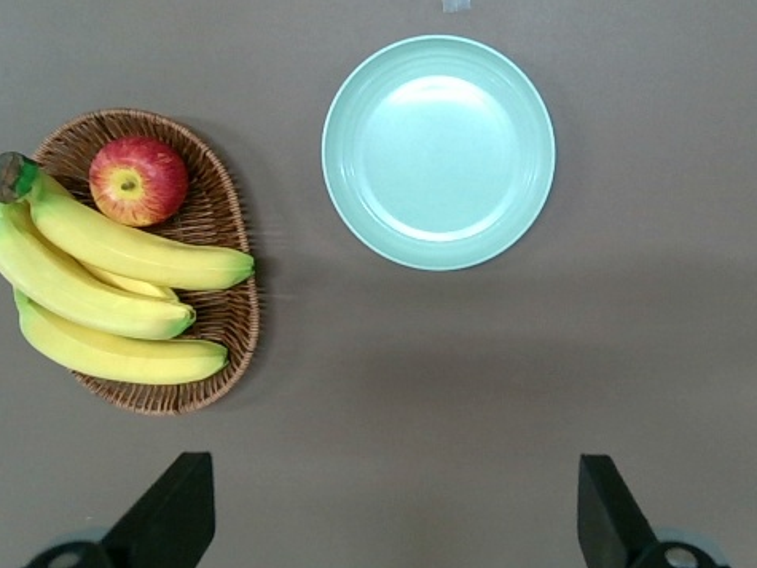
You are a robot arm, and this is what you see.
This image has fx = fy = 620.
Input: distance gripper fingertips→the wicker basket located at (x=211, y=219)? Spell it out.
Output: forty-five centimetres
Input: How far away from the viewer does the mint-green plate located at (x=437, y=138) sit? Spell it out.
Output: fifty-four centimetres
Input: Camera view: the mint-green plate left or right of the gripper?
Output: right
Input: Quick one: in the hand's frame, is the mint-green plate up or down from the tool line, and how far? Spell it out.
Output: eleven centimetres up
